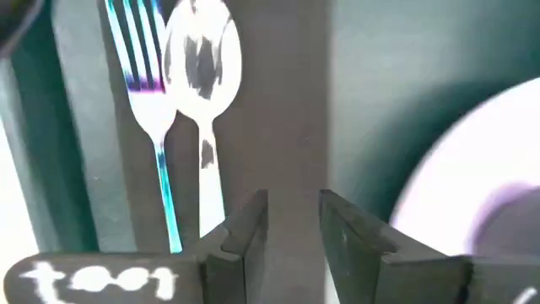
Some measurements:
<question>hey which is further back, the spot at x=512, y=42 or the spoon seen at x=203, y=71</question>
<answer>the spot at x=512, y=42</answer>
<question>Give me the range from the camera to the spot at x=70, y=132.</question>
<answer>13.5cm</answer>
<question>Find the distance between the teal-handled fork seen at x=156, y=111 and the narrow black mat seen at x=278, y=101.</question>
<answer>6.6cm</answer>
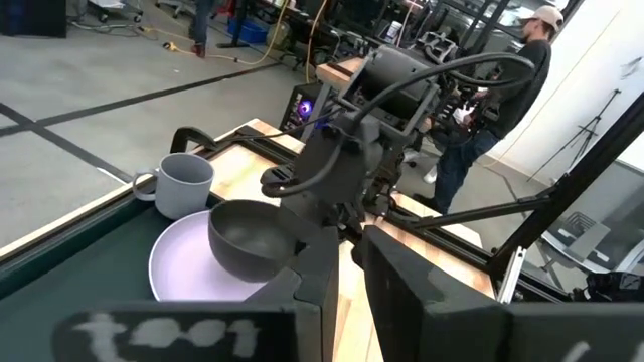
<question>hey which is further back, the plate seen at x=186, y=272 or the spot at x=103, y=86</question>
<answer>the spot at x=103, y=86</answer>
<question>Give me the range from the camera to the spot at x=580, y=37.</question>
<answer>425.7cm</answer>
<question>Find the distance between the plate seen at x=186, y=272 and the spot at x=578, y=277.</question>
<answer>295.1cm</answer>
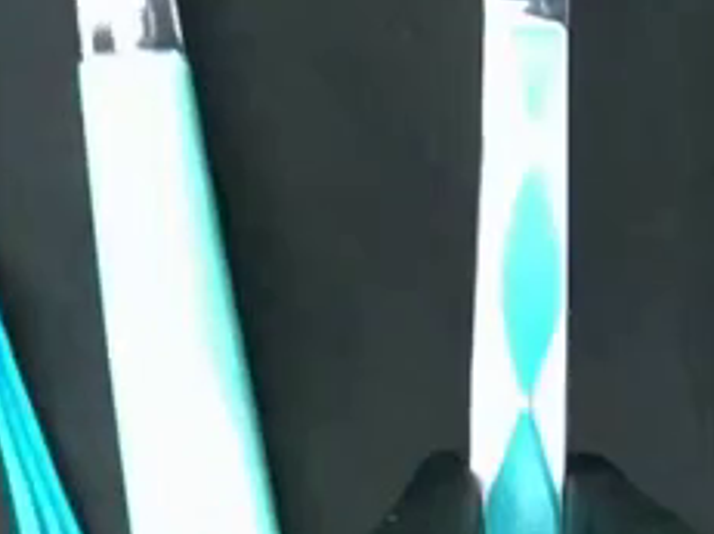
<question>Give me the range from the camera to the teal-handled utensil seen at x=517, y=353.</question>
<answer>10.6cm</answer>
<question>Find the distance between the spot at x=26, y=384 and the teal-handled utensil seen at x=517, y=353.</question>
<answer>6.1cm</answer>
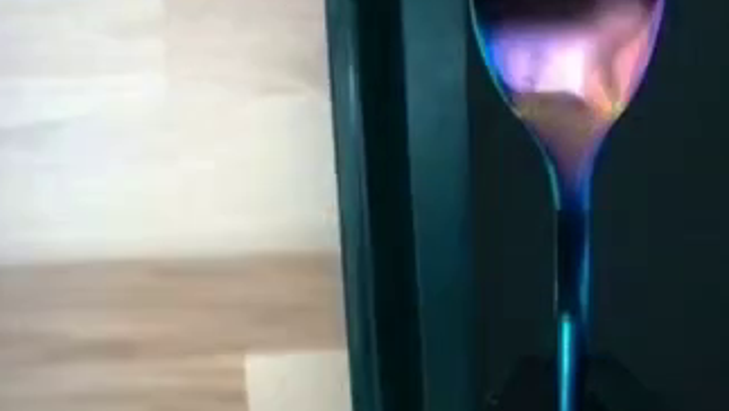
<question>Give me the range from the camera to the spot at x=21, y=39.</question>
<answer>27.6cm</answer>
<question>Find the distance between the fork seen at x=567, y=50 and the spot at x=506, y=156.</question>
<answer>15.8cm</answer>
